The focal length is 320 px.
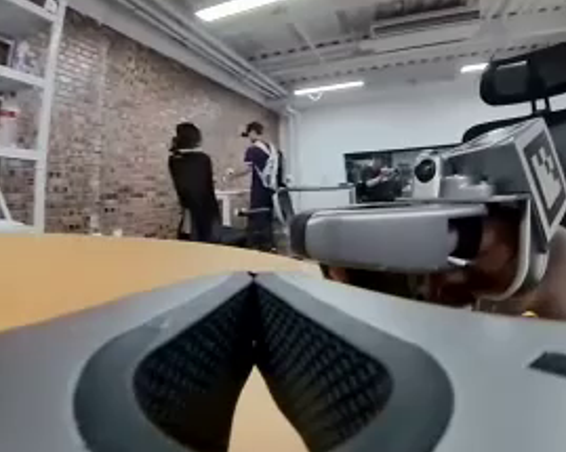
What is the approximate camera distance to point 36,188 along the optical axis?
56.20 inches

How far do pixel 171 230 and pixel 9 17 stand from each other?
2.53m

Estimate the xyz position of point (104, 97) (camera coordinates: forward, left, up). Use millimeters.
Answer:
(2345, 1564, 1040)

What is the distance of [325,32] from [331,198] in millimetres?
2845

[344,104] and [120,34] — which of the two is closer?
[120,34]

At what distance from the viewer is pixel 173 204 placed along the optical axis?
3372 millimetres

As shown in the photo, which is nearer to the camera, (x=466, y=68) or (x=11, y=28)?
(x=11, y=28)

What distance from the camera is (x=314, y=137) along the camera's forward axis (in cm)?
510.9

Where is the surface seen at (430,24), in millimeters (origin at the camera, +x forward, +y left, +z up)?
(3188, -1878, 2286)

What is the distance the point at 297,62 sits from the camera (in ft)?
14.23

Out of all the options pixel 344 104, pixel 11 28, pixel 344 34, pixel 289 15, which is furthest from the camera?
pixel 344 104

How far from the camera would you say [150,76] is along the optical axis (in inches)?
111.76

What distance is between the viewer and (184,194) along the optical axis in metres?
1.96

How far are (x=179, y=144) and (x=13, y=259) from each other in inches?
61.40

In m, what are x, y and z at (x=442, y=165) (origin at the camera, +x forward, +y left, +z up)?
(0.223, -0.117, 0.039)

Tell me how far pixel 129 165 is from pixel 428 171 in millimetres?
2961

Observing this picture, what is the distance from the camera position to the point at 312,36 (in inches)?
155.86

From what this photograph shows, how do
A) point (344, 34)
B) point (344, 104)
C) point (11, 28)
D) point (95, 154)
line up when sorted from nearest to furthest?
point (11, 28) → point (95, 154) → point (344, 34) → point (344, 104)

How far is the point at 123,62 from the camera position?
246.8 cm

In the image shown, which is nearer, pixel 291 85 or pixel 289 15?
pixel 289 15

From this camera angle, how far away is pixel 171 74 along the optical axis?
123.49 inches

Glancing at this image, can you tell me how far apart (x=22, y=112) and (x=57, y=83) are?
0.40 metres

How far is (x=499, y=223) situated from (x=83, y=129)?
2751mm
